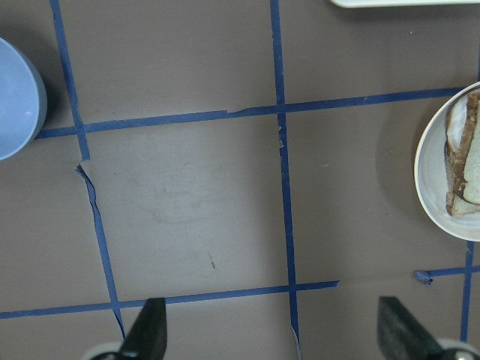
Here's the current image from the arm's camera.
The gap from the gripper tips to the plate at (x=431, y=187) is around 0.35 m.
